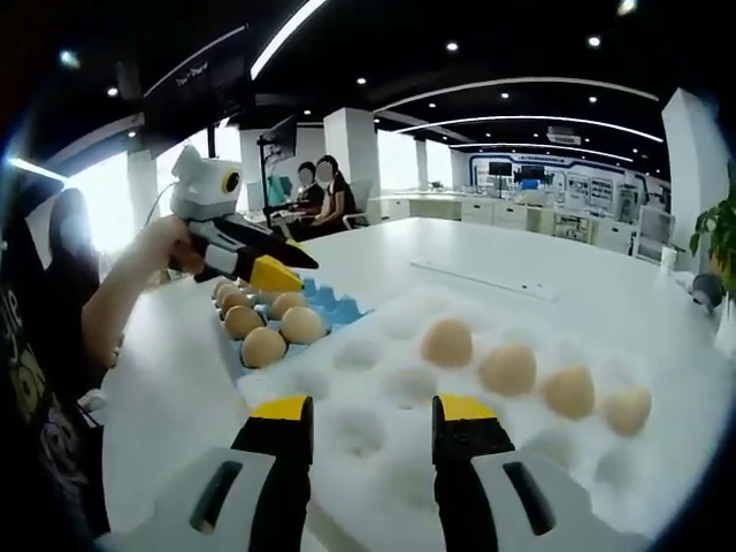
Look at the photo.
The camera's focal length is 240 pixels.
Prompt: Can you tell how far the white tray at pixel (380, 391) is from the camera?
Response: About 5.8 in.

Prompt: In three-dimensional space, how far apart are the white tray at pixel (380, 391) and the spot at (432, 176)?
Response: About 251.2 in.

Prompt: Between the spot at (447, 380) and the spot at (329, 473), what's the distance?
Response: About 3.8 in.

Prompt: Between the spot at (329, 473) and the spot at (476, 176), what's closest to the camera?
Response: The spot at (329, 473).

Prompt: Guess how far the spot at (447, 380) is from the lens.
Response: About 5.9 in.

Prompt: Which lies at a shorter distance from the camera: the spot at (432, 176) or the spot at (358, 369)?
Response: The spot at (358, 369).

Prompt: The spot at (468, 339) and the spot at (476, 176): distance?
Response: About 271.2 in.

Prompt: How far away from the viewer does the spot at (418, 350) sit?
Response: About 7.2 in.

